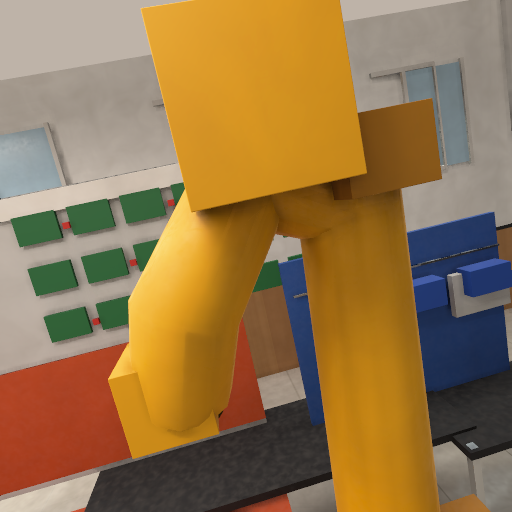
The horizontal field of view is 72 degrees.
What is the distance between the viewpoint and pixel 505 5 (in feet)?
15.302

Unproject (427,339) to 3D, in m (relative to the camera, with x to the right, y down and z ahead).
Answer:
(1.216, 0.592, 2.491)

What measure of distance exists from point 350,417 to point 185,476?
1.685 metres

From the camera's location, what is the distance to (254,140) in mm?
666

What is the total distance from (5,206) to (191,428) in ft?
6.489

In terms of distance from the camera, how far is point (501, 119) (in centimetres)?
496.5

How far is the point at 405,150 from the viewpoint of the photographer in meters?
0.784

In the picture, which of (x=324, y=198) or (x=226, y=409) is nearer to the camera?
(x=324, y=198)

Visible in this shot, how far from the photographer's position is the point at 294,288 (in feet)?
7.534

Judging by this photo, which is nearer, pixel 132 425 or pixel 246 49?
pixel 246 49

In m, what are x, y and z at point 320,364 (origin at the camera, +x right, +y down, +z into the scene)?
(0.207, 0.349, 1.131)

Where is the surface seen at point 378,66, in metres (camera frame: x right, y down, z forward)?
(1.608, -2.488, 4.614)

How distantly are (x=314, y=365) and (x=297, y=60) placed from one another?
6.852 ft

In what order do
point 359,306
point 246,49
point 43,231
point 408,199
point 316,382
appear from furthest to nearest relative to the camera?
1. point 408,199
2. point 316,382
3. point 43,231
4. point 359,306
5. point 246,49

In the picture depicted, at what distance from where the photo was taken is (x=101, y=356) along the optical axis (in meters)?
2.342

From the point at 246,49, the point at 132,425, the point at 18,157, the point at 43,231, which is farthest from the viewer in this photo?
the point at 18,157

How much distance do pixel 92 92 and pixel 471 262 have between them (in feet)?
14.230

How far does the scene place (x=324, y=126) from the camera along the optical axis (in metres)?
0.681

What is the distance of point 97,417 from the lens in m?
2.397

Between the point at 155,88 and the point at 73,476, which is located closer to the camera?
the point at 73,476

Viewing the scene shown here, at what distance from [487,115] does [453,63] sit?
34.66 inches

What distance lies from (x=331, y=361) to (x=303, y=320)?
1286mm

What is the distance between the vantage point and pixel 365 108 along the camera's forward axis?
4668 mm
